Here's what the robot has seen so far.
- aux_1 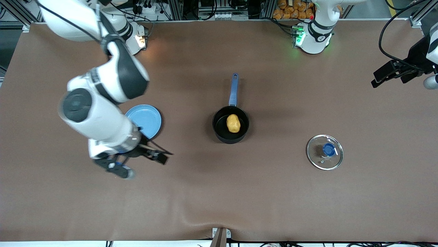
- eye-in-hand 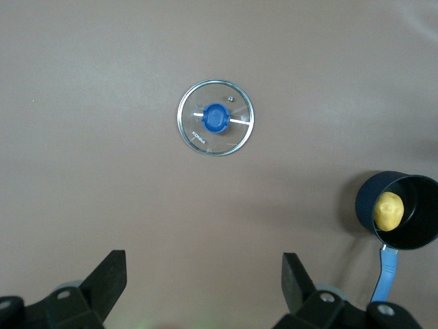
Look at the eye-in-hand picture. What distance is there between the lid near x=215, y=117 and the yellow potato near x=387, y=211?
0.444m
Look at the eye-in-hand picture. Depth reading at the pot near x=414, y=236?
0.611m
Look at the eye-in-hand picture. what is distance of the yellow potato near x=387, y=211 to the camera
0.603m
